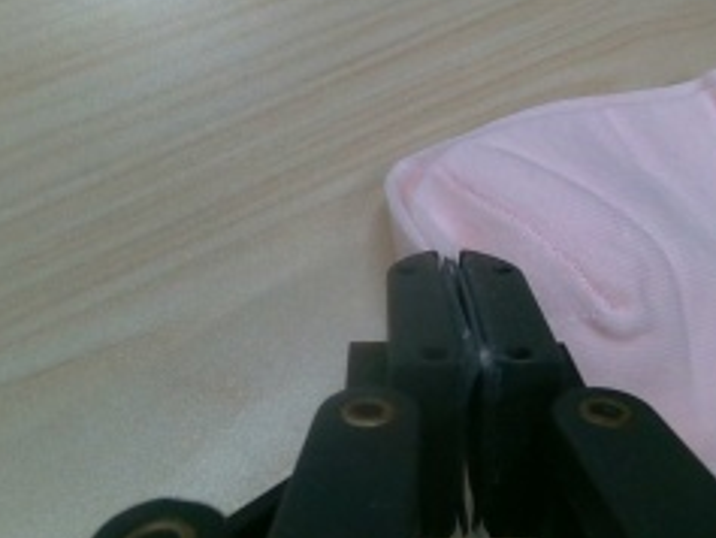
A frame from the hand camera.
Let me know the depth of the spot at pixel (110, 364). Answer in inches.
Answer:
roughly 4.5 inches
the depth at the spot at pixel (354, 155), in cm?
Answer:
roughly 13.8 centimeters
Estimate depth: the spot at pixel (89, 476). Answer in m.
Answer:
roughly 0.105 meters
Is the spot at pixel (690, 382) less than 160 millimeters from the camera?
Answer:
yes
